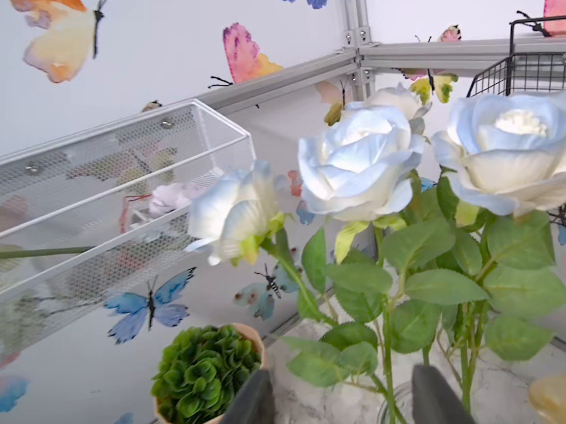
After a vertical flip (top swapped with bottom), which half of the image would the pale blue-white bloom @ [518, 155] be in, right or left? right
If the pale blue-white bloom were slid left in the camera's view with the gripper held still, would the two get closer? yes
